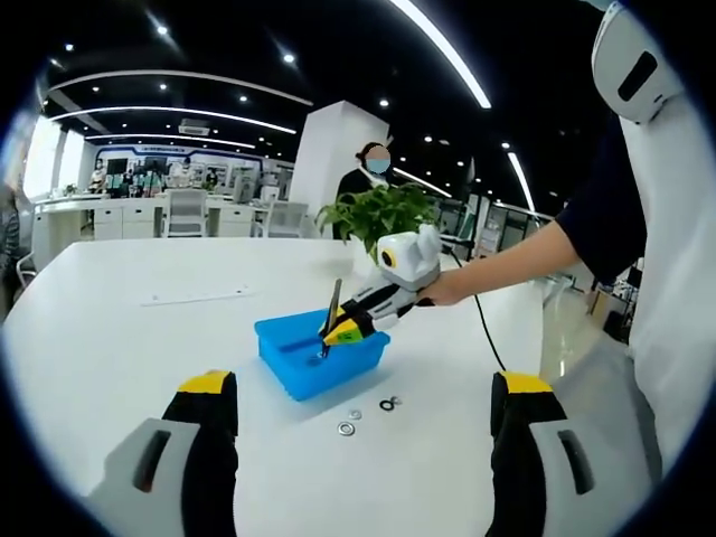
Need to know the nearer one: the container @ (x=319, y=375) or the point at (x=214, y=316).
the container @ (x=319, y=375)
How much distance separates the camera from the point at (x=348, y=273)? Give it in cm.
79.9 cm
Tell me the distance from the viewpoint to the point at (x=188, y=152). Give it in cm.
421.6 cm
What's the camera depth reading for the point at (x=414, y=448)? Give it in cm.
20.1 cm
I need the actual distance from the container @ (x=319, y=375) to the point at (x=188, y=152), not the on-screen one. Give it in cm.
664.0 cm
Could you estimate how far the point at (x=333, y=338) is from the camera? Give it in cm.
28.8 cm
